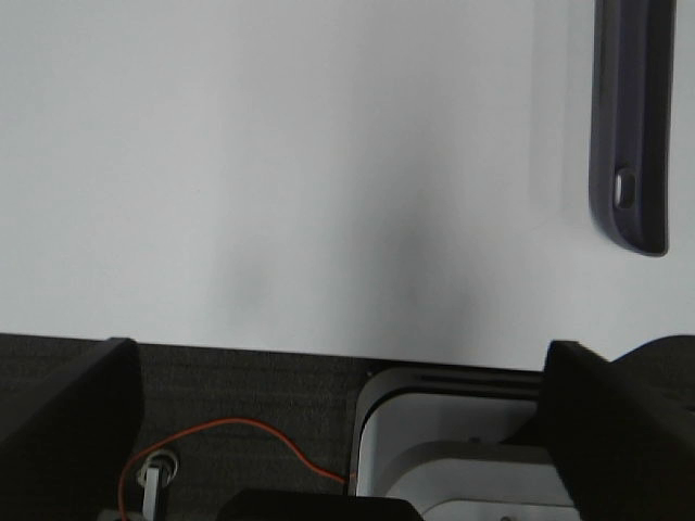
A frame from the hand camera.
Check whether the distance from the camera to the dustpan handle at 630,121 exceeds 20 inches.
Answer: no
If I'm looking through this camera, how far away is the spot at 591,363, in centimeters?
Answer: 10.5 centimeters
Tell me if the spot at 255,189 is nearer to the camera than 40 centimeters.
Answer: yes
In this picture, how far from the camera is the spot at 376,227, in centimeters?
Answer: 26.8 centimeters
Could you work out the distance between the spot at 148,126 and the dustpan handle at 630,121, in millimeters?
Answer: 227 millimeters
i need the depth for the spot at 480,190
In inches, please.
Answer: 10.6 inches
